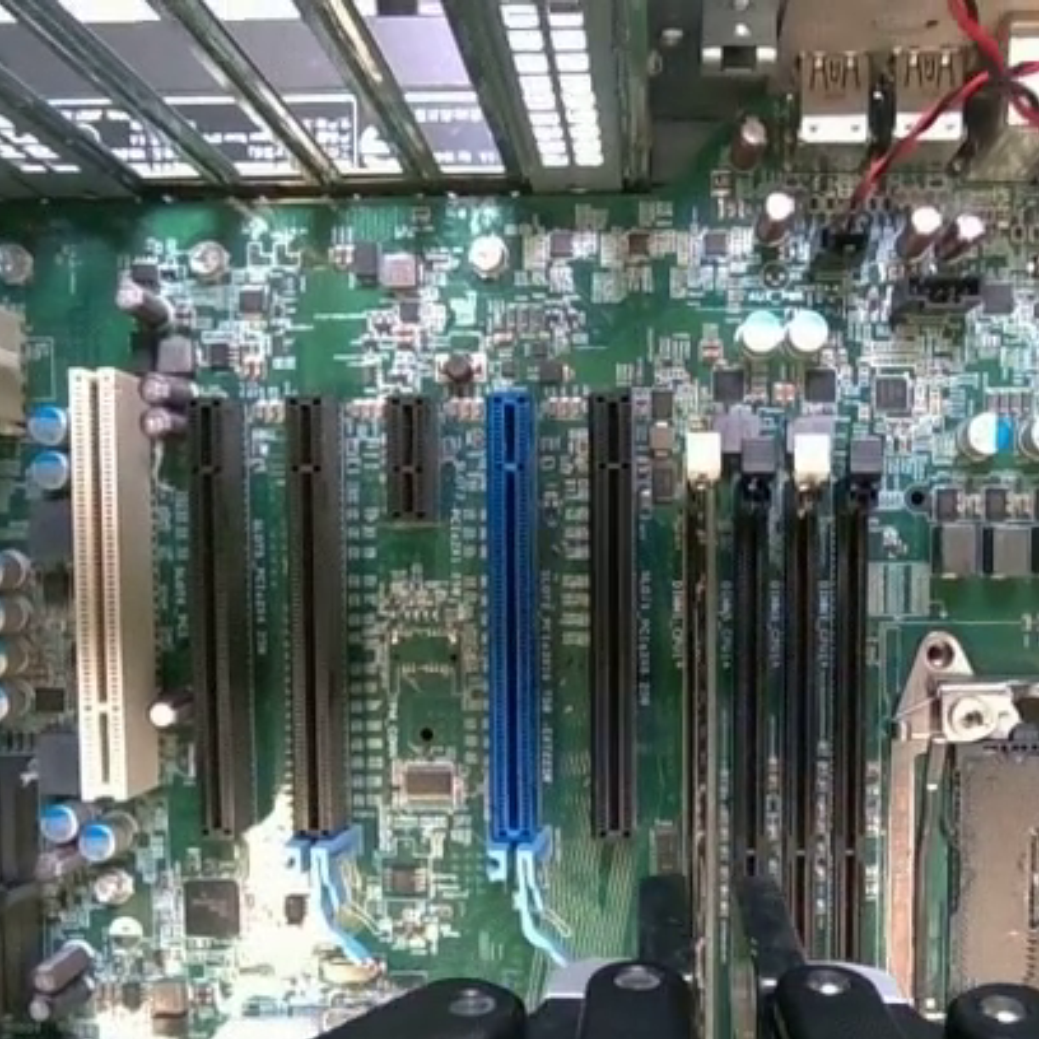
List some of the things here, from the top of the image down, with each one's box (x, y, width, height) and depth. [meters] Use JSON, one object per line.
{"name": "silver cylindrical capacitor", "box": [754, 191, 43, 56], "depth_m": 0.193}
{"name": "silver cylindrical capacitor", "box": [896, 206, 49, 56], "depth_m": 0.193}
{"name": "silver cylindrical capacitor", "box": [115, 280, 58, 51], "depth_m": 0.199}
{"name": "white expansion slot", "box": [69, 369, 89, 431], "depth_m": 0.194}
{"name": "black expansion slot", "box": [588, 390, 51, 448], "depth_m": 0.202}
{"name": "blue expansion slot", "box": [486, 392, 54, 453], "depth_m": 0.202}
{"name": "black expansion slot", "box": [285, 397, 64, 438], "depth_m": 0.200}
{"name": "black expansion slot", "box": [188, 397, 67, 441], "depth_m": 0.199}
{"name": "silver cylindrical capacitor", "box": [958, 413, 50, 50], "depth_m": 0.200}
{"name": "silver cylindrical capacitor", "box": [79, 810, 59, 53], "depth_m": 0.204}
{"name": "silver cylindrical capacitor", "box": [31, 940, 63, 53], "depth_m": 0.206}

